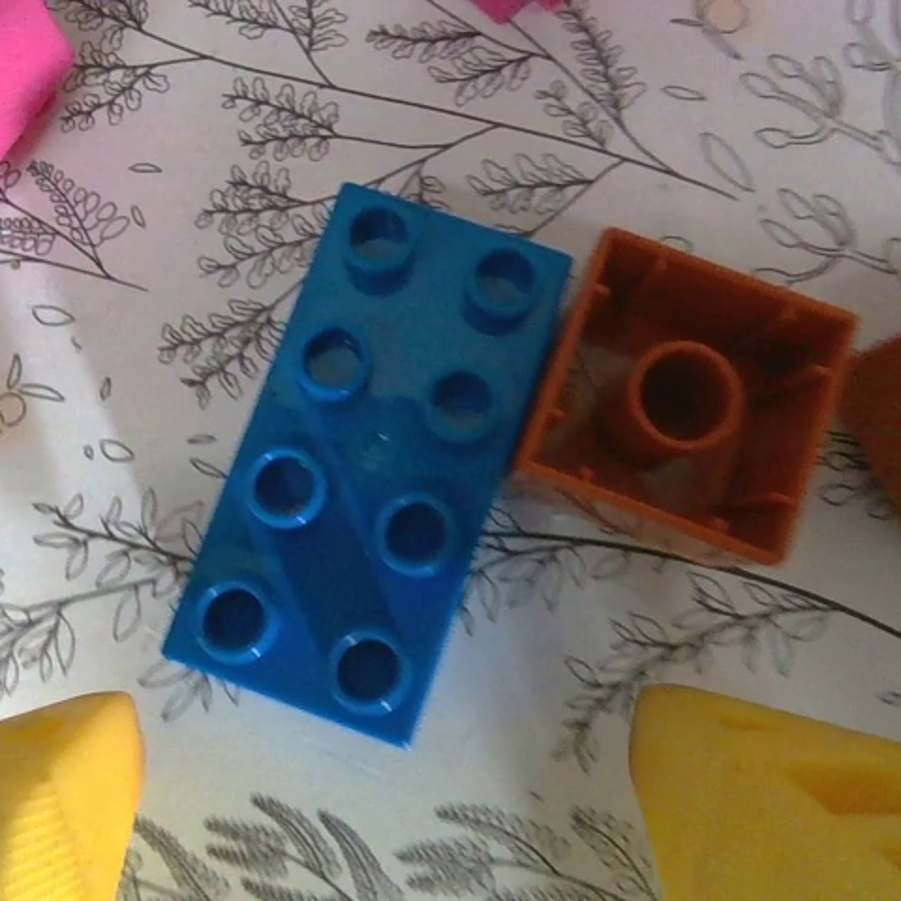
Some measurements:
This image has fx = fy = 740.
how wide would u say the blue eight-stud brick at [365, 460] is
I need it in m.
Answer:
0.031 meters
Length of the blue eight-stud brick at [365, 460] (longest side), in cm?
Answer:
6.3 centimeters
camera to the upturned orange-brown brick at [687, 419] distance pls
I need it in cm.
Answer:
9.7 centimeters
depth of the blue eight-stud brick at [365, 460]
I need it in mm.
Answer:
89 millimeters
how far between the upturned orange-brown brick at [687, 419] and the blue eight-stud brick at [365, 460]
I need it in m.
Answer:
0.044 meters
